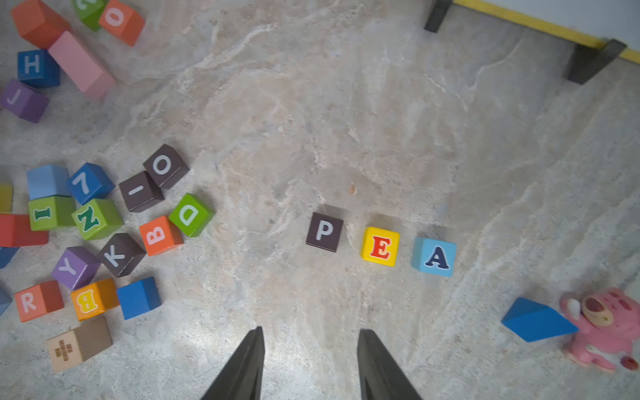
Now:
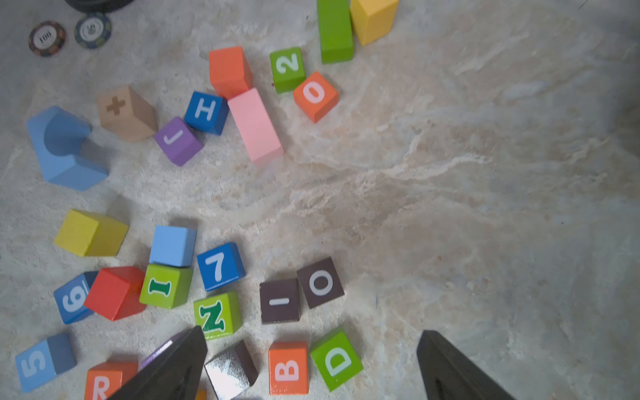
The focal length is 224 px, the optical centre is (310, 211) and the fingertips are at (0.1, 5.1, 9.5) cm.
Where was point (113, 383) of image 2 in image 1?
[35, 294]
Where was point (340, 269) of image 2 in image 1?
[183, 154]
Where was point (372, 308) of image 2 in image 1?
[214, 173]
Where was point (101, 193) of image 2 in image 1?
out of view
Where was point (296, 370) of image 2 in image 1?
[161, 232]
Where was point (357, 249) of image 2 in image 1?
[192, 134]
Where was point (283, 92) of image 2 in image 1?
[99, 29]
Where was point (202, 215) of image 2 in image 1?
[67, 155]
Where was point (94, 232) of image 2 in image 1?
out of view
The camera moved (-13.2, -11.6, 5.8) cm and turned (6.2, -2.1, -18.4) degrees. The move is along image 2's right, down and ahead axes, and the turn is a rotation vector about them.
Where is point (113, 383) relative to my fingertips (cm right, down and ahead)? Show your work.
In image 1: (35, 294)
Lens distortion: small
Corrected for the turn = (35, 294) rotated by (-6.2, 2.1, 18.4) degrees = (33, 228)
Parallax in y = 228 − 383 = -155 px
Pixels from centre = 228 − 211 = 17 px
Depth = (focal length × move down − pixels from centre × move ahead) ÷ parallax = (224 × (-11.6) − 17 × 5.8) ÷ (-155) = (-2598.4 − 98.6) ÷ (-155) = -2697 ÷ (-155) = 17.4 cm
Right of the camera ≈ -15.4 cm
Down from the camera ≈ 12.4 cm
From the fingertips = (right, down, depth) − fingertips = (-15.4, 12.4, 17.4) − (0.1, 5.1, 9.5) = (-15.5, 7.3, 7.9) cm
If I closed now, would that point be between the fingertips? no
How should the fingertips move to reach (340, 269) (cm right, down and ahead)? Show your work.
In image 1: (183, 154)
Lens distortion: small
Corrected for the turn = (183, 154) rotated by (-6.2, 2.1, 18.4) degrees = (216, 146)
Parallax in x = 216 − 340 = -124 px
Pixels from centre = 216 − 310 = -94 px
Depth = (focal length × move right − pixels from centre × move ahead) ÷ parallax = (224 × (-13.2) − (-94) × 5.8) ÷ (-124) = (-2956.8 − (-545.2)) ÷ (-124) = -2411.6 ÷ (-124) = 19.4 cm
Right of the camera ≈ 2.6 cm
Down from the camera ≈ 4.7 cm
From the fingertips = (right, down, depth) − fingertips = (2.6, 4.7, 19.4) − (0.1, 5.1, 9.5) = (2.5, -0.4, 9.9) cm
If I closed now, would that point be between the fingertips? no
